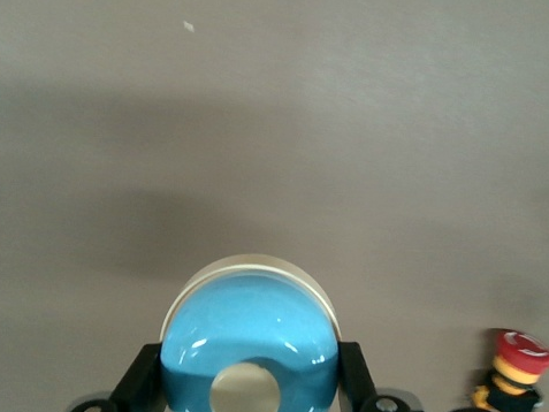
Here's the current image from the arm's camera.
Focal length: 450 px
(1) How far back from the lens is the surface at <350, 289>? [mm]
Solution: 330 millimeters
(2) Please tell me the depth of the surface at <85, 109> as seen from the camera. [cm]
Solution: 30.1 centimeters
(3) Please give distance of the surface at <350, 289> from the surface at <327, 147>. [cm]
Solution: 10.6 centimeters
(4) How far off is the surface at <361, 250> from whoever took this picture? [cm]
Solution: 32.2 centimeters
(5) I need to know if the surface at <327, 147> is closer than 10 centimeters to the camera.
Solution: no
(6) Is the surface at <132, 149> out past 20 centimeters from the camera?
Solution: yes
